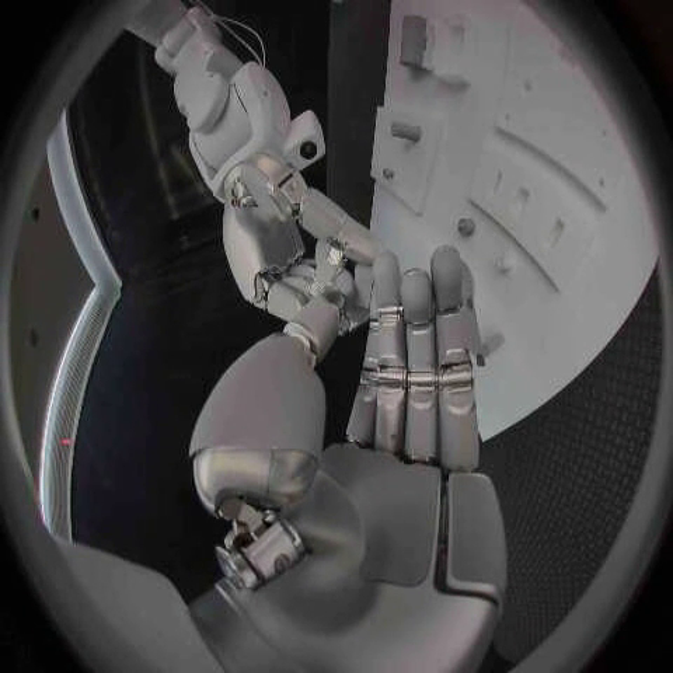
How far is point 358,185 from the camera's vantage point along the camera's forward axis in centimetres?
39.5

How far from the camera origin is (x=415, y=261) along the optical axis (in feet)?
0.877

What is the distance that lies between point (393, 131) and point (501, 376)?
0.833ft

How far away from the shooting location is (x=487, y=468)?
18.1cm

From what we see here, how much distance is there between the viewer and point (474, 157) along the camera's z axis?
126 mm

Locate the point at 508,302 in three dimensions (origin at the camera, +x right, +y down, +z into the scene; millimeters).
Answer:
(163, -26, 137)

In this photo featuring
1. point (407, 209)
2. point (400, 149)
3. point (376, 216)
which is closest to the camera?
point (400, 149)

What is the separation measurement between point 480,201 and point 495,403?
0.572ft

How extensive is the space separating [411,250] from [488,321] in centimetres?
15.1

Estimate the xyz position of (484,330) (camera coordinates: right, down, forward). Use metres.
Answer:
(0.160, -0.005, 0.172)

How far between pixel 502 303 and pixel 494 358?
0.162 feet

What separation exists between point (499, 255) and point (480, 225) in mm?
33

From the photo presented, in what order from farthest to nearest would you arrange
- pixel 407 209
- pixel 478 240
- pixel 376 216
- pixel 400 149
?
pixel 376 216
pixel 407 209
pixel 400 149
pixel 478 240

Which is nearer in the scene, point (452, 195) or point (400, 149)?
point (452, 195)

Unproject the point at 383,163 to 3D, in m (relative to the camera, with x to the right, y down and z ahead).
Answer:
(0.072, -0.227, 0.254)

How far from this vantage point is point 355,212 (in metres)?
0.441

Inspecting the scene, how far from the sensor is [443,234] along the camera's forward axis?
0.200 m

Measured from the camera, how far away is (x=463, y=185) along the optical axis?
0.151 metres

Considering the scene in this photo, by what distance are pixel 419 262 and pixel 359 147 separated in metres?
0.271

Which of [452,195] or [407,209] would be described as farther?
[407,209]

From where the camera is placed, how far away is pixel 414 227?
0.821 ft

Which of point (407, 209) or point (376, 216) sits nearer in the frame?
point (407, 209)

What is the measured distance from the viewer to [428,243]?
23.1 cm
